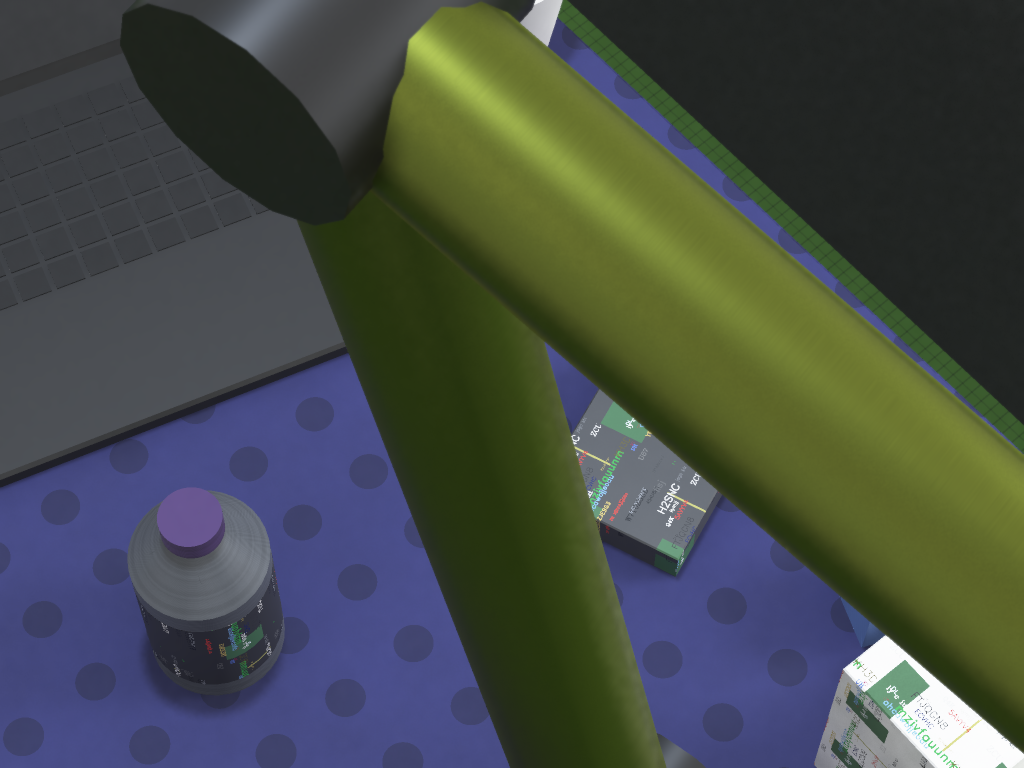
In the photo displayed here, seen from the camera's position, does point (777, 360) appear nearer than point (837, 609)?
Yes

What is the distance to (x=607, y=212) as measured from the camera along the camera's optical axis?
2.239ft

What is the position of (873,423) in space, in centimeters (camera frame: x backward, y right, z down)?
(-68.1, 9.2, 1.0)

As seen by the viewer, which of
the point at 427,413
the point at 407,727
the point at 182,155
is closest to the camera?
the point at 427,413

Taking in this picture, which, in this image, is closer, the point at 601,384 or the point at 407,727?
the point at 601,384

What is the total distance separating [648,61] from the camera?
2.296 meters

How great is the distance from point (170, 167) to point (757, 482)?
82.2cm

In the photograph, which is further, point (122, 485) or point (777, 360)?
point (122, 485)

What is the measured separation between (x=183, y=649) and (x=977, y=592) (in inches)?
26.24

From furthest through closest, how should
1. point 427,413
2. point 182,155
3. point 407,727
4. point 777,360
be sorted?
point 182,155, point 407,727, point 427,413, point 777,360

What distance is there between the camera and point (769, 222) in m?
1.461

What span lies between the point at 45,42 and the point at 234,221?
0.491 ft

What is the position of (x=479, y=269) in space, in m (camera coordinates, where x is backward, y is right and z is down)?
(-0.700, -0.008, -0.030)

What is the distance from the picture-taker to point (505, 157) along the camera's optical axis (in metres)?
0.684

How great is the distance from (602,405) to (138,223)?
273mm

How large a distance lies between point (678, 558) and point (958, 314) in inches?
33.25

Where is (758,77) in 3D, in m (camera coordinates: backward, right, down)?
(-2.154, 0.198, -0.246)

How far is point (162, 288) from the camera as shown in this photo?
142.6 centimetres

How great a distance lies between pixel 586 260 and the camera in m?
0.683

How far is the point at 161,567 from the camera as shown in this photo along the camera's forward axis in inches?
48.84

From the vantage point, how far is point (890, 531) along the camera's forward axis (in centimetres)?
68.1

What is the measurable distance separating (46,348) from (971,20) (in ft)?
2.469

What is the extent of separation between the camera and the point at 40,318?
141.7 cm
